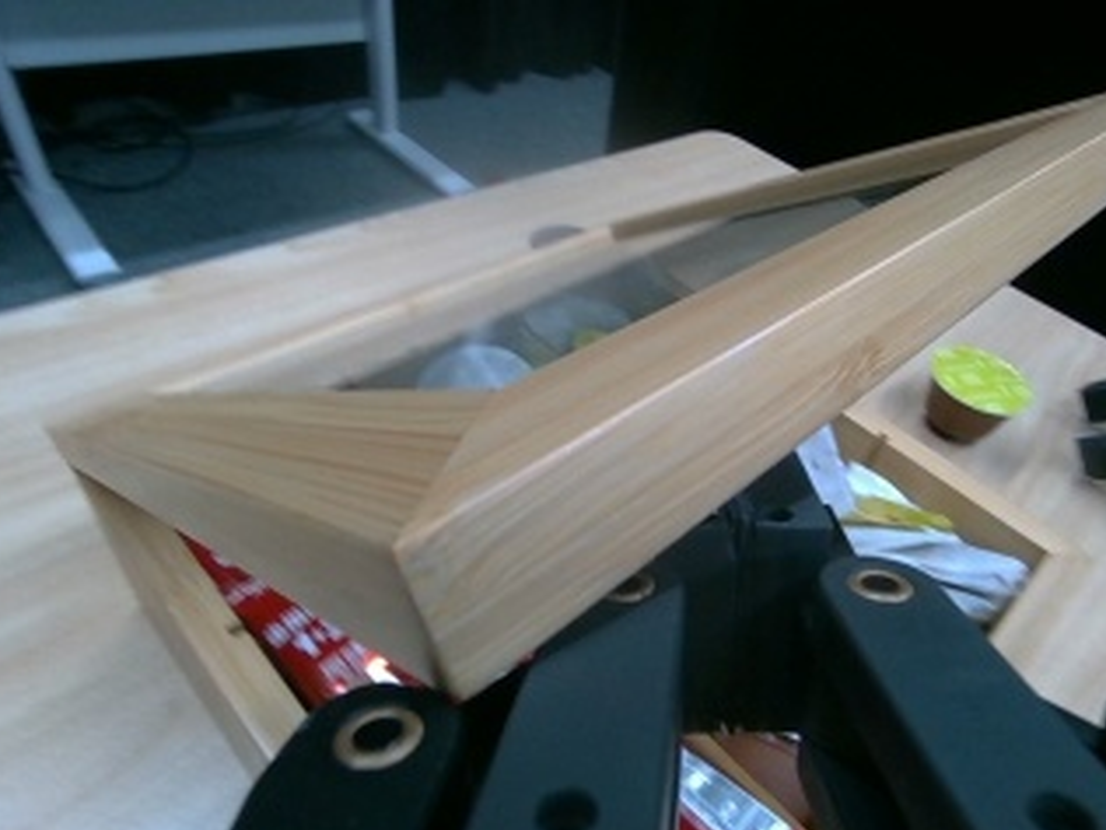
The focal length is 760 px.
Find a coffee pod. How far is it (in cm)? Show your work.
Pixel: (978, 386)
Endpoints: (929, 393), (1030, 393)
Size in pixels = 1030 - 929 = 101 px
Physical size ≈ 5.3 cm
Distance = focal length * physical size / size in pixels = 760 * 5.3 / 101 = 39.9 cm
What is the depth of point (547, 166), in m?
2.001
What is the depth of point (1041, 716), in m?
0.054
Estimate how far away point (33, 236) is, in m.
1.440
